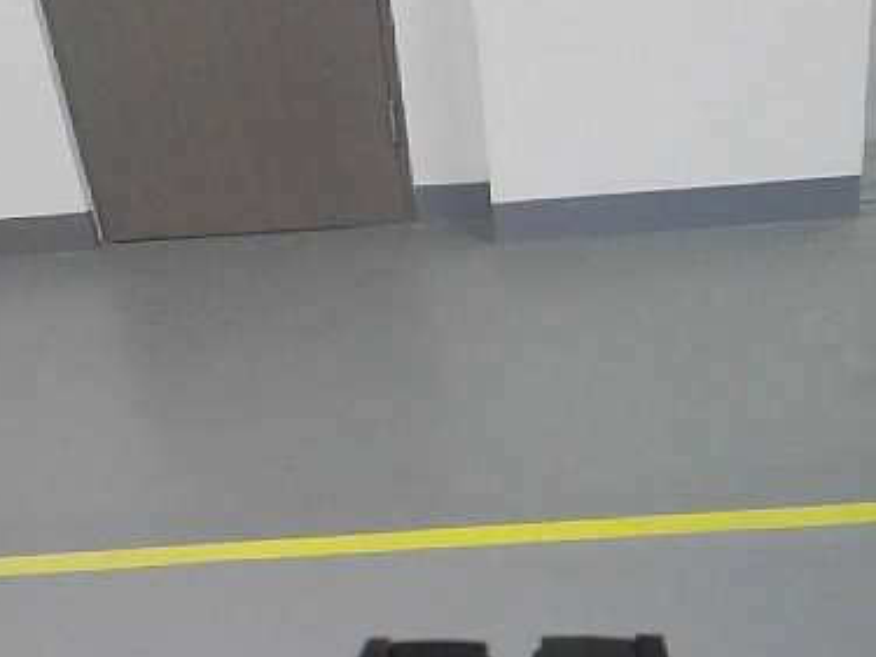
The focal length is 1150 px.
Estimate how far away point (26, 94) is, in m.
3.06
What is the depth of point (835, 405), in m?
2.02
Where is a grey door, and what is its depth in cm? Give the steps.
Position in the image: (225, 64)
Opposite edges: (62, 79), (395, 58)
Size in pixels = √((395 − 62)² + (79 − 58)²) = 334 px
True size ≈ 88.3 cm
Distance from the camera = focal length × true size ÷ size in pixels = 1150 × 88.3 ÷ 334 = 304.0 cm
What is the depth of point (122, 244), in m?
3.25
